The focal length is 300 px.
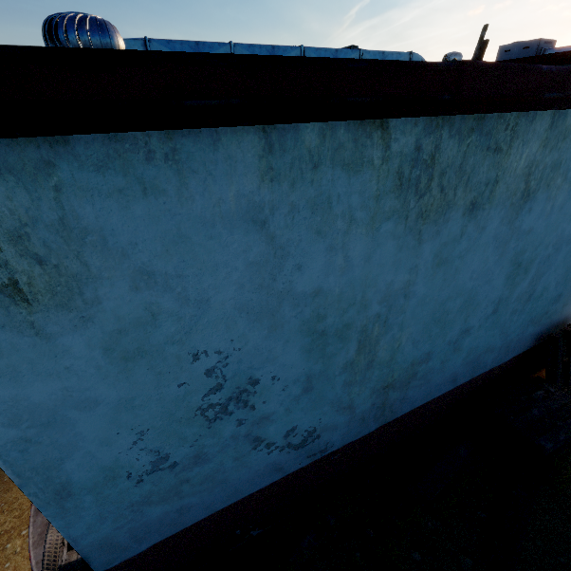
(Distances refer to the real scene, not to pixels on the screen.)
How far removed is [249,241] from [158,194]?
0.53 meters

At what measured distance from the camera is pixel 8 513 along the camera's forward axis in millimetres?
3656

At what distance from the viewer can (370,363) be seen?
9.38 ft

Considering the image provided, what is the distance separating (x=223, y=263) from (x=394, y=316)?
5.51ft

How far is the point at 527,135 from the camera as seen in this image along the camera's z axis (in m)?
2.42

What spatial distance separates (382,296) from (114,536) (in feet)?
9.36

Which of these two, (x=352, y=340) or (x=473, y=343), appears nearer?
(x=352, y=340)

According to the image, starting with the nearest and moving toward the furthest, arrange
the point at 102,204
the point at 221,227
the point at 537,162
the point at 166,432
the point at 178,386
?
the point at 102,204 → the point at 221,227 → the point at 178,386 → the point at 166,432 → the point at 537,162

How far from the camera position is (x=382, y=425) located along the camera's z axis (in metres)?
3.55

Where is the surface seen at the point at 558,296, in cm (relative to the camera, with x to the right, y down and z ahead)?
(377, 15, 417)

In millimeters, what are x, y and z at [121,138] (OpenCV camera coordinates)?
(-687, -618, 1293)

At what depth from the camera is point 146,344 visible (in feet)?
5.75

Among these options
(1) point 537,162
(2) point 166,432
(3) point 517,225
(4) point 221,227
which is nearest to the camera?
(4) point 221,227

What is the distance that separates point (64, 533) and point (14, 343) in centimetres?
163

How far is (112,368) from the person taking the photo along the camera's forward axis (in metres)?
1.72

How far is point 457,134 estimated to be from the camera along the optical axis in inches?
82.5

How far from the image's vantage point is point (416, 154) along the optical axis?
2.02 meters

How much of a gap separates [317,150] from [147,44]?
3210mm

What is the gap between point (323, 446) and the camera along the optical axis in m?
3.16

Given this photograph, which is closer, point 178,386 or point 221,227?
point 221,227

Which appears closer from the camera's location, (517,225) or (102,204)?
(102,204)

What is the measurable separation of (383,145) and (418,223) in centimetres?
71
